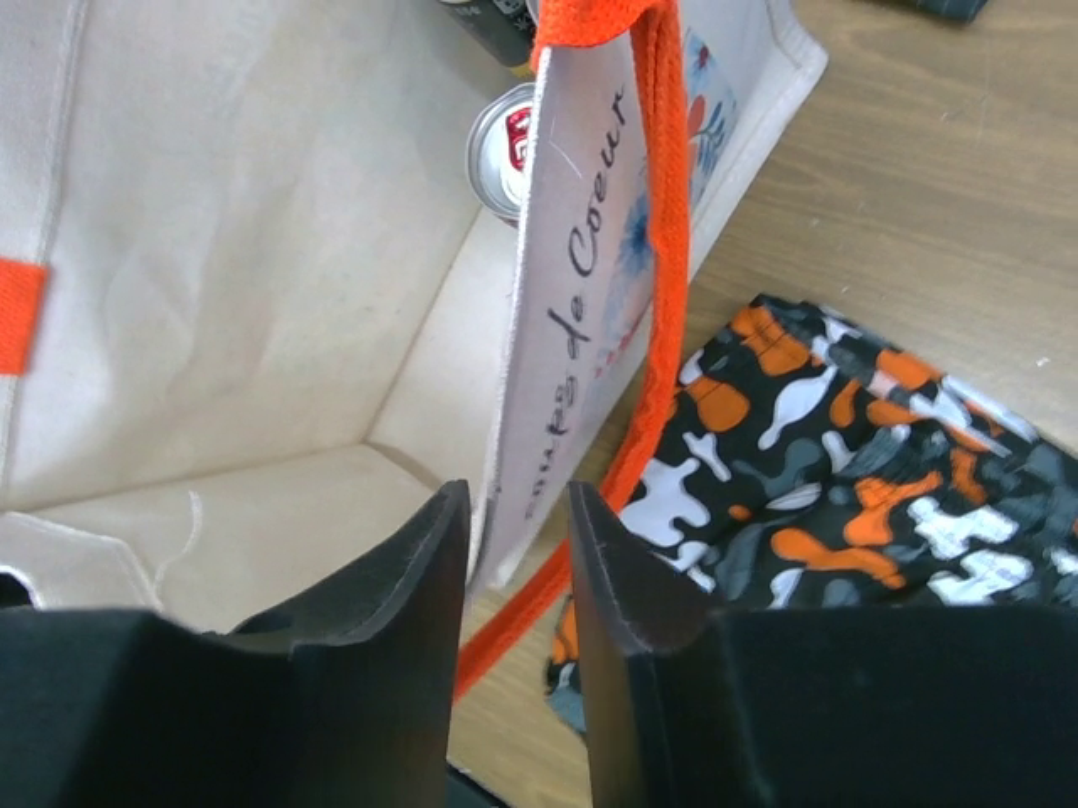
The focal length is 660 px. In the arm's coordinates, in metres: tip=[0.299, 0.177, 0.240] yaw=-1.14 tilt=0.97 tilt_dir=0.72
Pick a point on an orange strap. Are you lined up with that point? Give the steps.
Orange strap: pixel (21, 278)
Going straight down, the gripper lands at: (685, 458)
Offset right in the picture ≈ -0.165 m
Offset up in the picture ≈ 0.063 m
Picture right, in the arm's axes = (cos(yaw), sin(yaw)) = (cos(-1.14), sin(-1.14)) = (0.418, -0.909)
Picture up, in the arm's axes = (-sin(yaw), cos(yaw)) = (0.909, 0.418)
Move = offset right × picture right + offset up × picture up = -0.165 × (0.418, -0.909) + 0.063 × (0.909, 0.418) = (-0.012, 0.176) m
Target = tip + move = (0.299, 0.177) + (-0.012, 0.176) = (0.287, 0.353) m
Distance to move = √((-0.012)² + 0.176²) = 0.176 m
Lined up (within 0.02 m)? 0.176 ≥ 0.02, so no
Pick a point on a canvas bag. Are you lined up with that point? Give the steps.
Canvas bag: pixel (272, 332)
Going straight down, the gripper lands at: (685, 458)
Offset right in the picture ≈ -0.175 m
Offset up in the picture ≈ 0.062 m
Picture right, in the arm's axes = (cos(yaw), sin(yaw)) = (cos(-1.14), sin(-1.14)) = (0.418, -0.909)
Picture up, in the arm's axes = (-sin(yaw), cos(yaw)) = (0.909, 0.418)
Move = offset right × picture right + offset up × picture up = -0.175 × (0.418, -0.909) + 0.062 × (0.909, 0.418) = (-0.017, 0.185) m
Target = tip + move = (0.299, 0.177) + (-0.017, 0.185) = (0.282, 0.362) m
Distance to move = √((-0.017)² + 0.185²) = 0.186 m
Lined up (within 0.02 m)? 0.186 ≥ 0.02, so no
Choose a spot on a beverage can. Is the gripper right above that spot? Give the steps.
Beverage can: pixel (499, 130)
Going straight down, the gripper lands at: (685, 458)
Offset right in the picture ≈ -0.048 m
Offset up in the picture ≈ 0.131 m
Picture right, in the arm's axes = (cos(yaw), sin(yaw)) = (cos(-1.14), sin(-1.14)) = (0.418, -0.909)
Picture up, in the arm's axes = (-sin(yaw), cos(yaw)) = (0.909, 0.418)
Move = offset right × picture right + offset up × picture up = -0.048 × (0.418, -0.909) + 0.131 × (0.909, 0.418) = (0.099, 0.098) m
Target = tip + move = (0.299, 0.177) + (0.099, 0.098) = (0.398, 0.275) m
Distance to move = √(0.099² + 0.098²) = 0.139 m
Lined up (within 0.02 m)? 0.139 ≥ 0.02, so no
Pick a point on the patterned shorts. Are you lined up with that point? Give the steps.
Patterned shorts: pixel (826, 470)
Going straight down, the gripper lands at: (685, 458)
Offset right in the picture ≈ 0.067 m
Offset up in the picture ≈ -0.005 m
Picture right, in the arm's axes = (cos(yaw), sin(yaw)) = (cos(-1.14), sin(-1.14)) = (0.418, -0.909)
Picture up, in the arm's axes = (-sin(yaw), cos(yaw)) = (0.909, 0.418)
Move = offset right × picture right + offset up × picture up = 0.067 × (0.418, -0.909) + (-0.005) × (0.909, 0.418) = (0.023, -0.063) m
Target = tip + move = (0.299, 0.177) + (0.023, -0.063) = (0.322, 0.114) m
Distance to move = √(0.023² + (-0.063)²) = 0.067 m
Lined up (within 0.02 m)? 0.067 ≥ 0.02, so no
